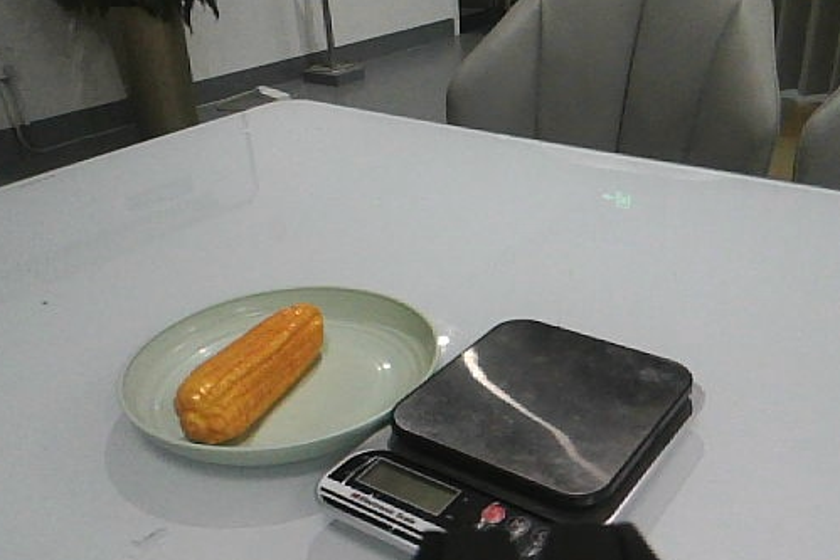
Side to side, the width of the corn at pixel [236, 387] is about 4.3 cm.
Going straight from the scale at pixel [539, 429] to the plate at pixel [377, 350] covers 17.5 cm.
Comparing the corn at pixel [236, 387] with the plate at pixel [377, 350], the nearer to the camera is the corn.
